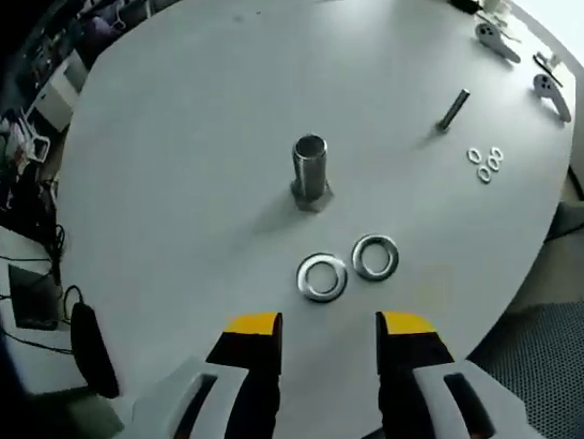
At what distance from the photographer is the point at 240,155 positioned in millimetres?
198

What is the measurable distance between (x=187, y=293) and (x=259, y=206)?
0.096 meters

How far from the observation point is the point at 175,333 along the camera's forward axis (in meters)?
0.160

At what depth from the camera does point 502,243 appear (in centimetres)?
14.7

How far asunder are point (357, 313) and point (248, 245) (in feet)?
0.317

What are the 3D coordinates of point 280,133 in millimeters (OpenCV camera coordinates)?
(-12, -80, 201)

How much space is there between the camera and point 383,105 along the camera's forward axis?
0.661ft

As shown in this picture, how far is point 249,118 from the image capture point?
0.692ft

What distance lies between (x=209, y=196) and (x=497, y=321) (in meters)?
0.291

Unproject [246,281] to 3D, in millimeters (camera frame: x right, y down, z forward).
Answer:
(-35, 46, 167)

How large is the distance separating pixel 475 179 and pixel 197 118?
0.303 metres

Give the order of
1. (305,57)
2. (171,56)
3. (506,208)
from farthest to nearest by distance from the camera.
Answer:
1. (171,56)
2. (305,57)
3. (506,208)

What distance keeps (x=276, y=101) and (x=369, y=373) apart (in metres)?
0.264

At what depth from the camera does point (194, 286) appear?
0.556 feet

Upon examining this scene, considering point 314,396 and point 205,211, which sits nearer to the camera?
point 314,396

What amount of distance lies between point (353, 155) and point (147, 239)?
0.682 ft

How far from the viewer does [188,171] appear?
0.658ft

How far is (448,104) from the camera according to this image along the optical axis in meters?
0.197

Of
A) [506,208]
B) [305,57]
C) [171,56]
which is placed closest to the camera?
[506,208]

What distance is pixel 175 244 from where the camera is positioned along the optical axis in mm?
181

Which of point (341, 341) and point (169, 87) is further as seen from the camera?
point (169, 87)

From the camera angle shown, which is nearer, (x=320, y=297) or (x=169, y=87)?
(x=320, y=297)

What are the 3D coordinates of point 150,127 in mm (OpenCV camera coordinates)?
(-184, -111, 229)
